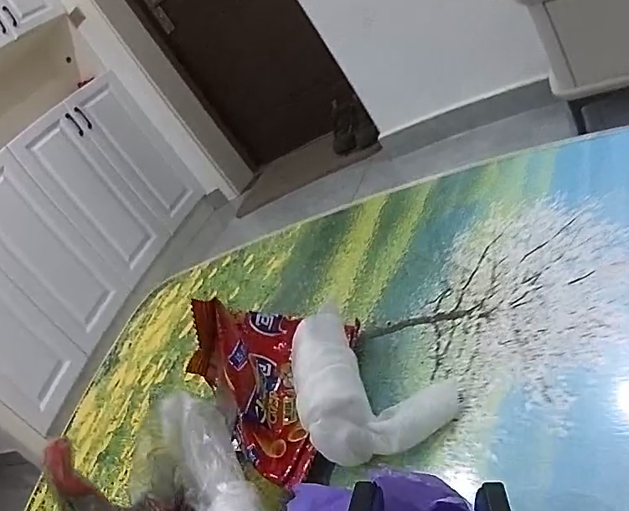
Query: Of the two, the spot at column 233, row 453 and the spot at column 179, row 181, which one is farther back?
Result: the spot at column 179, row 181
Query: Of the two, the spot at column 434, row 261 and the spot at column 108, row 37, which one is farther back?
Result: the spot at column 108, row 37
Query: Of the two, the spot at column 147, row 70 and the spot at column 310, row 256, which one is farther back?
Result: the spot at column 147, row 70
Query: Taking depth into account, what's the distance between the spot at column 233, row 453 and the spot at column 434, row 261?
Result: 0.4 feet
